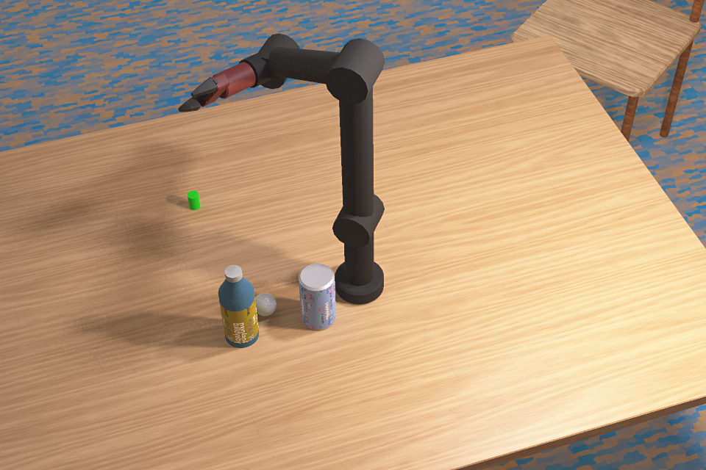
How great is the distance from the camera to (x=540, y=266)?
216.9 centimetres

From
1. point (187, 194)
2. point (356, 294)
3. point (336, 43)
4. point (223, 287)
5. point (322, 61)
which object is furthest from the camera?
point (336, 43)

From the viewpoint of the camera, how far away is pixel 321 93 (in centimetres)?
253.4

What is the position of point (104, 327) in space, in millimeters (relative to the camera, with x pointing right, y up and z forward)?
(-470, -176, 2077)

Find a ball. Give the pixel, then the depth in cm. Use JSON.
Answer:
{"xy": [265, 304], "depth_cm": 206.1}

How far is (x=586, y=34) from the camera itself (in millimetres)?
3235

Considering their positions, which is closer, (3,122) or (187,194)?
(187,194)

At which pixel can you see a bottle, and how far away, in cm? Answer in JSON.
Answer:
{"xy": [238, 308], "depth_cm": 195.7}

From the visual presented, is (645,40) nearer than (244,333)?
No

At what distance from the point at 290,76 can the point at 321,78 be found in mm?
161

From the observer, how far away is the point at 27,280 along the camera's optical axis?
215.9 centimetres

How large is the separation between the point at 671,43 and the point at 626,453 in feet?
3.961

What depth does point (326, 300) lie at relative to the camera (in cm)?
200.7

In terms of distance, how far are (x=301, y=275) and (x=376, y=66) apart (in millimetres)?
451

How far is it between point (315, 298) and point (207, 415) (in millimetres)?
284

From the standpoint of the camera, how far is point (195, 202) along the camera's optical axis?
2.270 m

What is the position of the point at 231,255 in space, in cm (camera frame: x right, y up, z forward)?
(-24.3, -4.0, 219.9)

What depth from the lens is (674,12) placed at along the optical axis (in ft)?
10.836

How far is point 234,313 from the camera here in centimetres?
196.5
